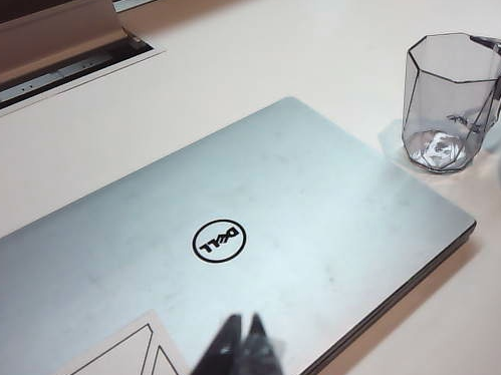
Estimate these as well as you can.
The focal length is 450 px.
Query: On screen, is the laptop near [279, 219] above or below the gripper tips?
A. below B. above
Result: B.
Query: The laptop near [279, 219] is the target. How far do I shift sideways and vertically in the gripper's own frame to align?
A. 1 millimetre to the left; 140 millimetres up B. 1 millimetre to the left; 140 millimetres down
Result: B.
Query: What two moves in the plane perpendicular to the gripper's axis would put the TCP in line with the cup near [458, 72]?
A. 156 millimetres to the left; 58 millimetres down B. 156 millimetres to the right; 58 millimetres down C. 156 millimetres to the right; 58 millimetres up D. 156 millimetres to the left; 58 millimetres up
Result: B.
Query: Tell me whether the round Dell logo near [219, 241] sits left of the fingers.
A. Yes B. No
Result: A.
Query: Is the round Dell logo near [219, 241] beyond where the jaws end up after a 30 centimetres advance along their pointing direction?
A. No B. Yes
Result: A.
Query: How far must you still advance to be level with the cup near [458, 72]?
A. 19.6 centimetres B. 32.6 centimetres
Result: B.
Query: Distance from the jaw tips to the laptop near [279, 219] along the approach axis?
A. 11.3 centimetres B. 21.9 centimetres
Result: B.
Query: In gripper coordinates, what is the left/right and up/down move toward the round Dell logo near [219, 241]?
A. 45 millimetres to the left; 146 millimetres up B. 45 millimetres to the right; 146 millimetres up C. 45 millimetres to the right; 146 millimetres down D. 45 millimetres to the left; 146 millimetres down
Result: D.
